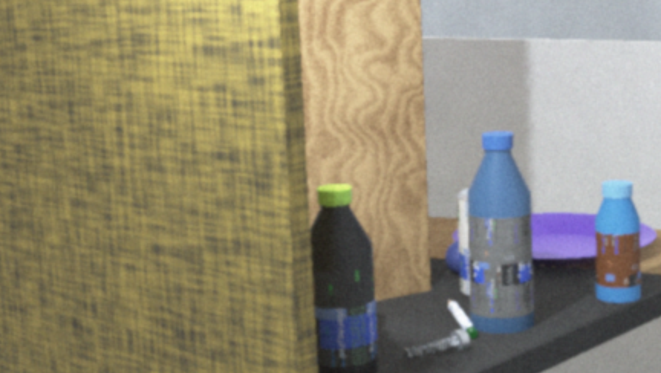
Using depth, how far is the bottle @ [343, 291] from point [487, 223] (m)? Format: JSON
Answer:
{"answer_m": 0.19}
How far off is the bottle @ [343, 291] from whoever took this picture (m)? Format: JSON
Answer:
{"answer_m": 1.12}
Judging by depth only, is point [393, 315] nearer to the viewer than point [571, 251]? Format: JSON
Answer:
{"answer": true}
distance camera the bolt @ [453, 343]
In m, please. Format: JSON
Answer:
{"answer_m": 1.20}
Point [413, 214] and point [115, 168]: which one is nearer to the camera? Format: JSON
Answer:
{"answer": "point [115, 168]"}
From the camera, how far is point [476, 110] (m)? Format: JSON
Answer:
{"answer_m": 2.13}
